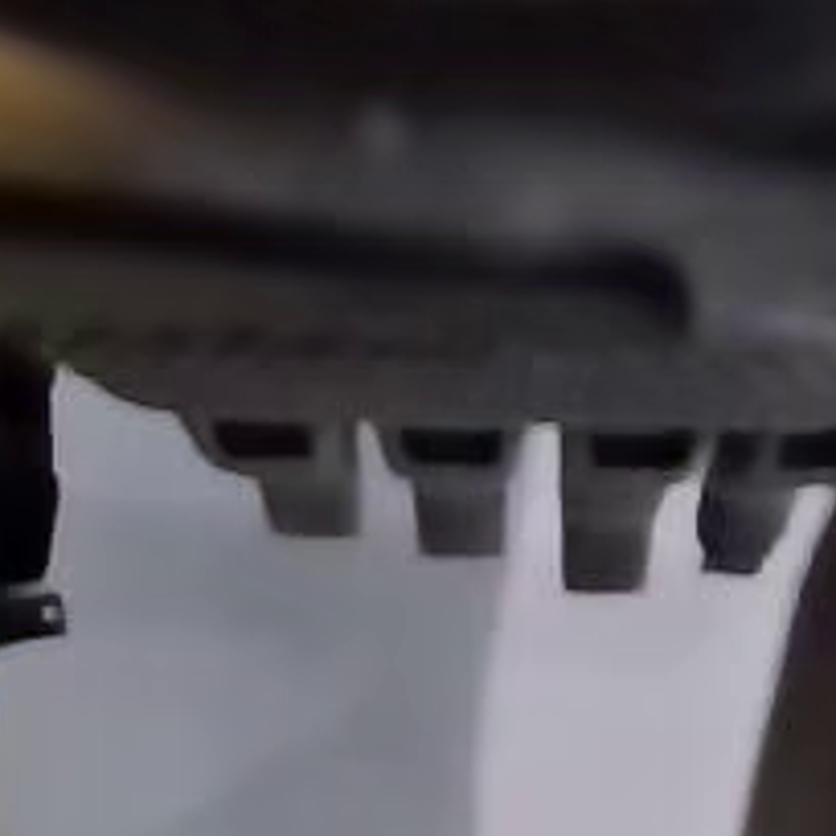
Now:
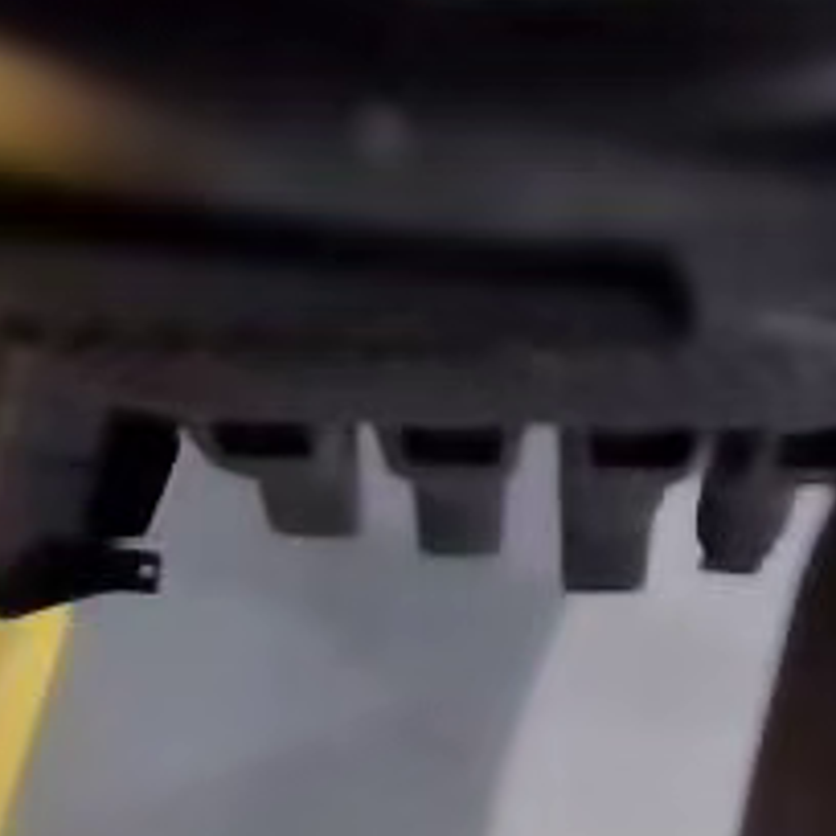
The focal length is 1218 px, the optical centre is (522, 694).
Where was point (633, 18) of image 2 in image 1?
on the gripper
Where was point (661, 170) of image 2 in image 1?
on the gripper
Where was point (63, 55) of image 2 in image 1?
on the gripper
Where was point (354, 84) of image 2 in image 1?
on the gripper
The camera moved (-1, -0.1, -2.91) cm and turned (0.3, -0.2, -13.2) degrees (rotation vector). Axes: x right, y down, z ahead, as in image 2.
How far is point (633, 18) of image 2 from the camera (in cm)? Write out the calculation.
Same point in image 1: it moves with the camera, so can't triangulate
Depth by eye ≈ 4.2 cm
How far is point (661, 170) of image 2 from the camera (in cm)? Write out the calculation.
Same point in image 1: it moves with the camera, so can't triangulate
Depth by eye ≈ 4.6 cm
